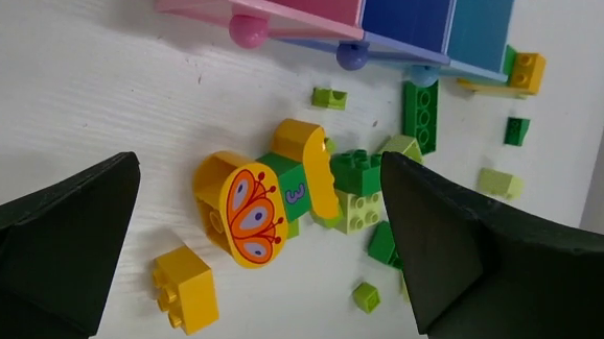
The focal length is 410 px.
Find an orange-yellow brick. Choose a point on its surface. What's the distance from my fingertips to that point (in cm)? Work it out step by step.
Where the fingertips would meet: at (256, 160), depth ≈ 14.9 cm
Orange-yellow brick: at (182, 277), depth ≈ 20.8 cm
Forward = object depth − fingertip depth = 20.8 − 14.9 = 5.9 cm
Right of the fingertips ≈ -4.0 cm
Down from the fingertips ≈ 6.6 cm
Total distance = √(forward² + right² + down²) = √(5.9² + (-4.0)² + 6.6²) = 9.7 cm
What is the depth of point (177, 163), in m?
0.225
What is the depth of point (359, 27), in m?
0.192
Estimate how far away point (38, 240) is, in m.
0.088
